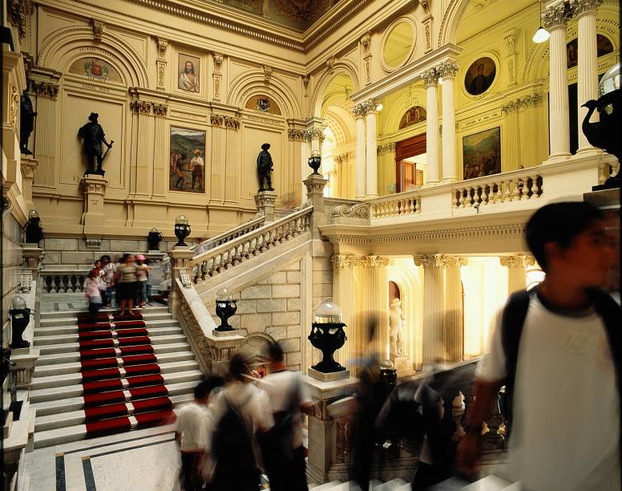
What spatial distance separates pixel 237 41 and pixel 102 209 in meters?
9.31

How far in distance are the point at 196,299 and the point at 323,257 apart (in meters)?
4.43

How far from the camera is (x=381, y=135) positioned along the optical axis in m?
20.3

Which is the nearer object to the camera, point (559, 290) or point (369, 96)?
point (559, 290)

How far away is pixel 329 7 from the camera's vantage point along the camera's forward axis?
1833 cm

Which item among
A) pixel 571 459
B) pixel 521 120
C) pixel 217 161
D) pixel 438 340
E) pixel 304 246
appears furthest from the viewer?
pixel 217 161

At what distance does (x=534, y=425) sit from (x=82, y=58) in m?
18.1

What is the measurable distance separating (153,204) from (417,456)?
586 inches

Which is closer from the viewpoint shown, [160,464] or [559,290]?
[559,290]

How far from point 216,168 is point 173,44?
17.1 ft

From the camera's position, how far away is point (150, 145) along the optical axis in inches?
632

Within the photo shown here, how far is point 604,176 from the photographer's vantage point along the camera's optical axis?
8188 mm

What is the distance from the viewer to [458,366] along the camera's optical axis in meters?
4.01

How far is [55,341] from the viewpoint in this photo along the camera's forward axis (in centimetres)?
836

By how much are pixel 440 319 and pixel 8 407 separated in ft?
29.5

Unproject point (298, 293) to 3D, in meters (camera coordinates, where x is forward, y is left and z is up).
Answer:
(11.84, 0.36, -1.40)

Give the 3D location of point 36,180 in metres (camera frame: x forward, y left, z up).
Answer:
(14.00, 9.53, 2.27)

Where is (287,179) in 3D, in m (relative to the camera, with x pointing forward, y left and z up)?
(19.12, 1.12, 3.14)

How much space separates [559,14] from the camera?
9.64m

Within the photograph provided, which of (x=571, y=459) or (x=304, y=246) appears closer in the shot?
(x=571, y=459)

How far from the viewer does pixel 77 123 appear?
14.9 meters

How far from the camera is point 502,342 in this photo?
59.2 inches

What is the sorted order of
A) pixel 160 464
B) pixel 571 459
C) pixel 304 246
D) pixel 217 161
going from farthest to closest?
pixel 217 161 > pixel 304 246 > pixel 160 464 > pixel 571 459
